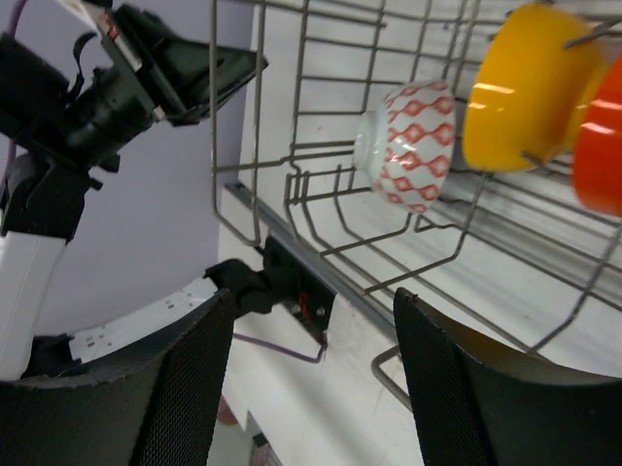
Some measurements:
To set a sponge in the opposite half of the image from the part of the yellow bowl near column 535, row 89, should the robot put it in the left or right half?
left
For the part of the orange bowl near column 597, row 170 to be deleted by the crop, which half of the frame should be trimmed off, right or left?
right
